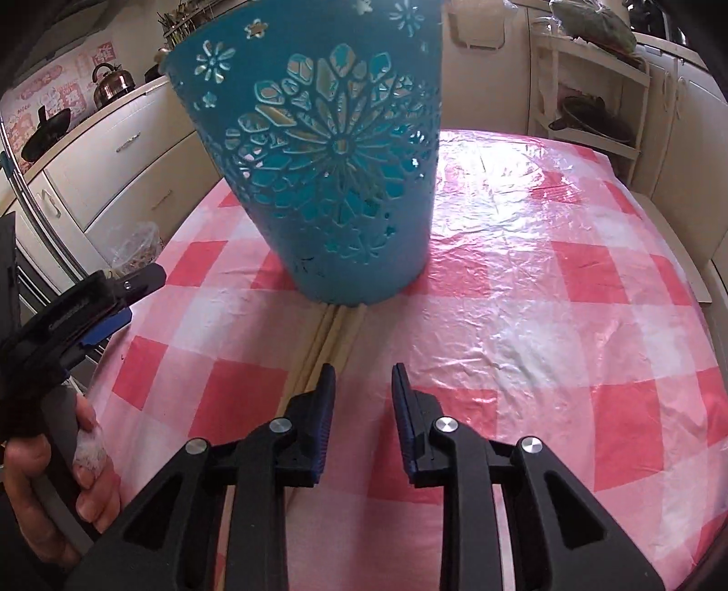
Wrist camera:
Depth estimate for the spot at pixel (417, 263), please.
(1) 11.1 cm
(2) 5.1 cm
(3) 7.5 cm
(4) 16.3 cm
(4)

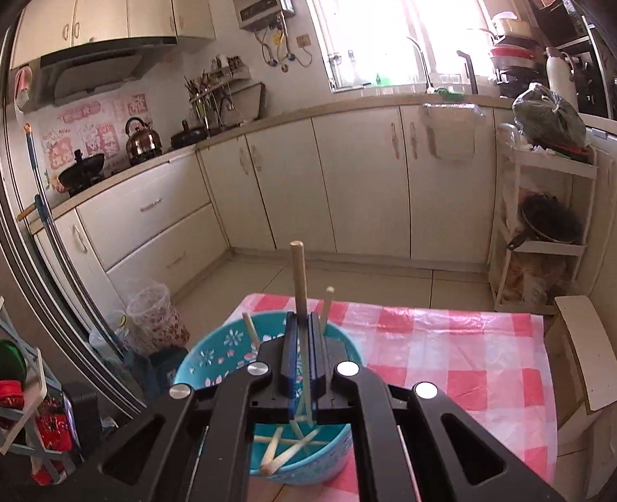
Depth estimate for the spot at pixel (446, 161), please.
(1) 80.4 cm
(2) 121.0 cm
(1)

